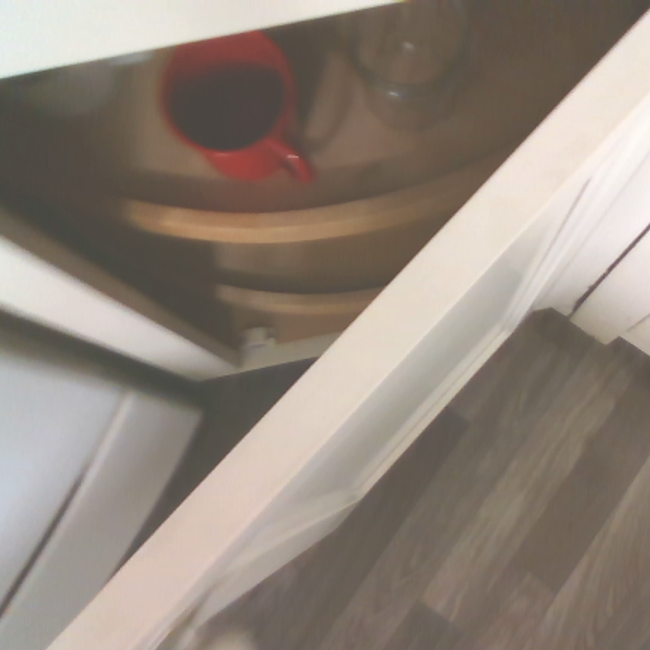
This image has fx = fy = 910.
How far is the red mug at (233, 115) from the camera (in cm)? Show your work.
Physical span ≈ 8.6 cm
Opposite edges: (172, 128), (294, 103)
Span in the image = √((294 − 172)² + (128 − 103)²) = 125 px
Depth = focal length × physical span / span in the image = 910 × 8.6 / 125 = 62.6 cm
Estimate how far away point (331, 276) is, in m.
0.97
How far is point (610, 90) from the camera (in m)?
0.30
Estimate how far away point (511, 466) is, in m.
1.07
